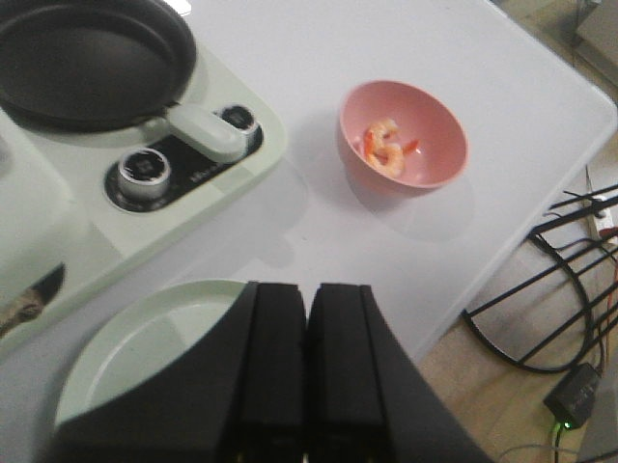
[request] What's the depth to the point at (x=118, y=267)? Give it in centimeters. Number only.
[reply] 31.1
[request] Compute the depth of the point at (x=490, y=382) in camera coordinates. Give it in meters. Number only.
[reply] 1.289
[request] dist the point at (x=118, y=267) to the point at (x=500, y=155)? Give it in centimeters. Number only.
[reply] 44.9
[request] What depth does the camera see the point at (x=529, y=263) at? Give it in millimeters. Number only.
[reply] 1541
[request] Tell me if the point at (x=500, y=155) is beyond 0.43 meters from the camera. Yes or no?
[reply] yes
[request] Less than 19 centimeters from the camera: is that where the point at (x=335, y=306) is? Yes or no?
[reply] yes
